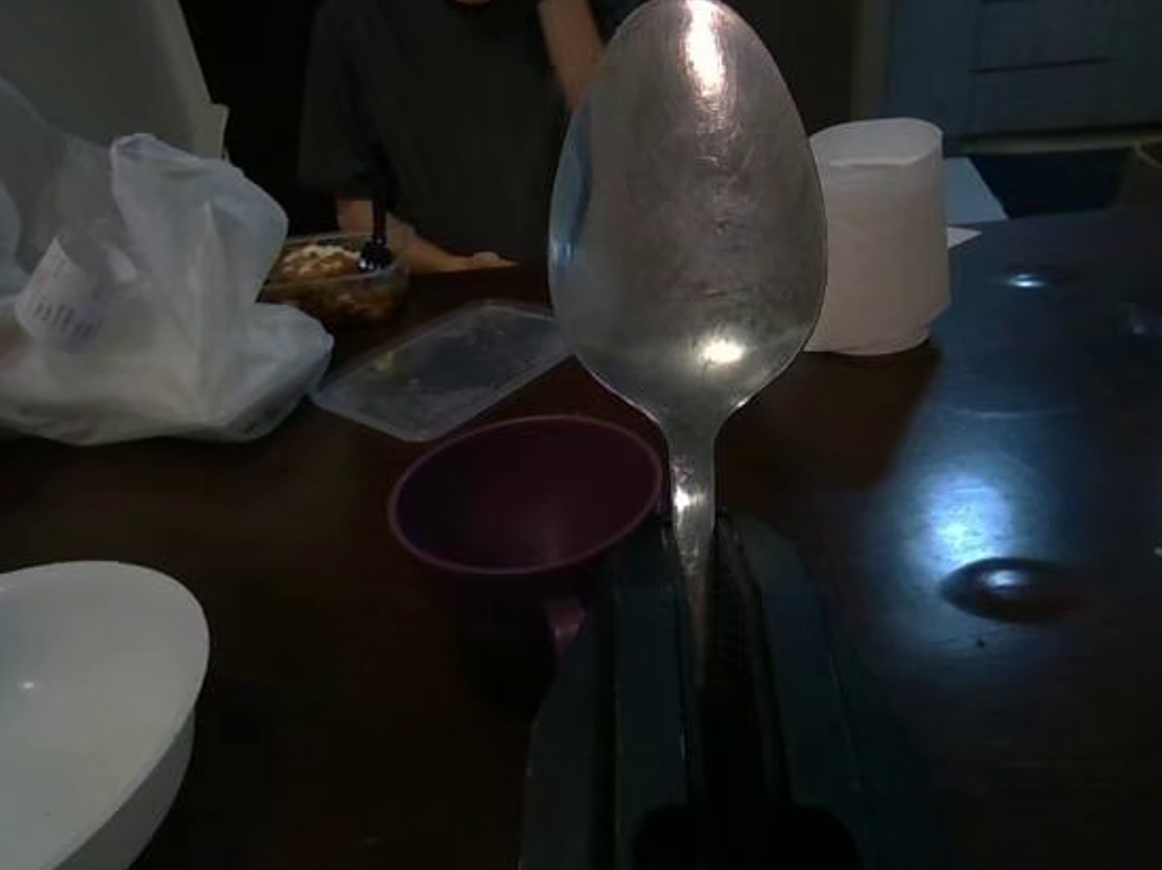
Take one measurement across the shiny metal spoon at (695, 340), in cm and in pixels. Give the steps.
Real size ≈ 3.4 cm
Edge pixels: (570, 340), (805, 340)
Apparent size = 805 − 570 = 235 px
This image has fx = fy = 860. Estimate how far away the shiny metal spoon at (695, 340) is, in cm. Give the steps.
Depth = focal length × real size ÷ apparent size = 860 × 3.4 ÷ 235 = 12.4 cm
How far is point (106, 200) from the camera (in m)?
0.54
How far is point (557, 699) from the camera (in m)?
0.07
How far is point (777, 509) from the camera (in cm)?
36.9
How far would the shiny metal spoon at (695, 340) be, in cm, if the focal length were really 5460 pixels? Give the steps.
Depth = focal length × real size ÷ apparent size = 5460 × 3.4 ÷ 235 = 79.0 cm
